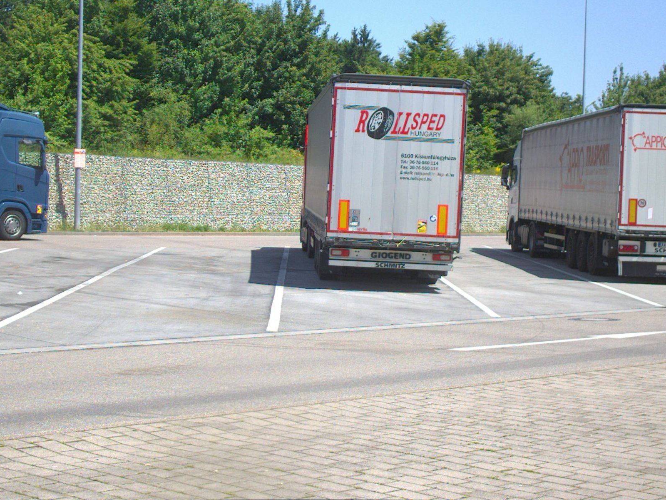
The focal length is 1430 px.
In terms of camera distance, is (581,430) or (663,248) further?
(663,248)

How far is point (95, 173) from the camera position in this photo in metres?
49.1

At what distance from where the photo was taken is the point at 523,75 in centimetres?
7097

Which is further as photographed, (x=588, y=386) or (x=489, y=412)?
(x=588, y=386)

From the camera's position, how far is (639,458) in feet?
28.3

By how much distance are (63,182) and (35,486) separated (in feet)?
137

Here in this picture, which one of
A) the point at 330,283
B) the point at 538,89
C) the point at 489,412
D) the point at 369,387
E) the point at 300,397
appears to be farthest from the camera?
the point at 538,89

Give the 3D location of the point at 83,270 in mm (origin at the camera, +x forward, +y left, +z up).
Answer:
(28494, 4992, -407)

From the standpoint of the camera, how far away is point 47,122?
41523mm

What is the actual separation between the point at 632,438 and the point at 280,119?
167ft

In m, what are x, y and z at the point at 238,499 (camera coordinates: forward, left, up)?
(7.03, 0.47, -1.22)

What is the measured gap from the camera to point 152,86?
55202 millimetres

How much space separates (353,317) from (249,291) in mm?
4366

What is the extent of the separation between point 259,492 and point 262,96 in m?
53.5

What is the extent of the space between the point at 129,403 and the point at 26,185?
101ft

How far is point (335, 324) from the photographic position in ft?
66.6

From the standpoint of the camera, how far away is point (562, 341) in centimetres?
1791

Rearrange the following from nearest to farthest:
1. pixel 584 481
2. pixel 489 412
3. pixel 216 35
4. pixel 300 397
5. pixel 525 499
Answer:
pixel 525 499, pixel 584 481, pixel 489 412, pixel 300 397, pixel 216 35

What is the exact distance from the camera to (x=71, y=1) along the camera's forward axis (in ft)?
179

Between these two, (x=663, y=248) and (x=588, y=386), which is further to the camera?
(x=663, y=248)

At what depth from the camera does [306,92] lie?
59.3 meters

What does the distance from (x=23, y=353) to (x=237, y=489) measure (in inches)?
349

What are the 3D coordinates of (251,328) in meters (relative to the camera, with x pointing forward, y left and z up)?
(19.37, 1.11, -1.06)
